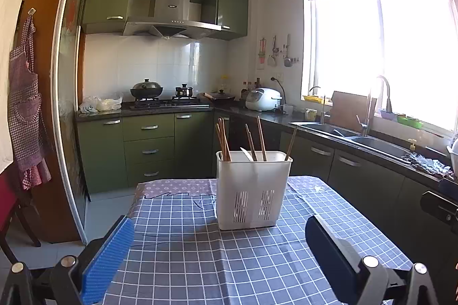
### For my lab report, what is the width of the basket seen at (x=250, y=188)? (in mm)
About 139 mm across.

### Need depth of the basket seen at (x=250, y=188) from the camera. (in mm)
Estimated at 393 mm.

